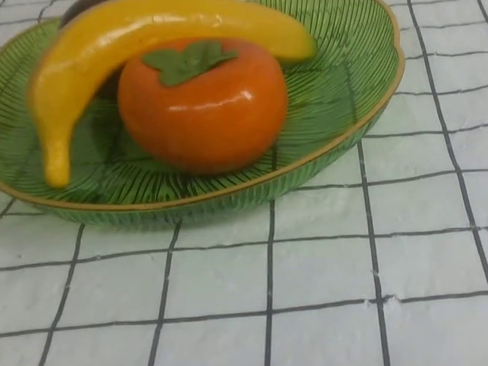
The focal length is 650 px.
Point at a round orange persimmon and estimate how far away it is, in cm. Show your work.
Pixel: (203, 98)
Opposite edges: (119, 108), (287, 104)
Apparent size = sqrt((287 - 119)**2 + (108 - 104)**2) = 168 px
Actual size ~ 8.7 cm
Distance = focal length * actual size / apparent size = 650 * 8.7 / 168 = 33.7 cm
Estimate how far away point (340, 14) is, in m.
0.430
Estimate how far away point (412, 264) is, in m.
0.294
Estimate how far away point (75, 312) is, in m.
0.296
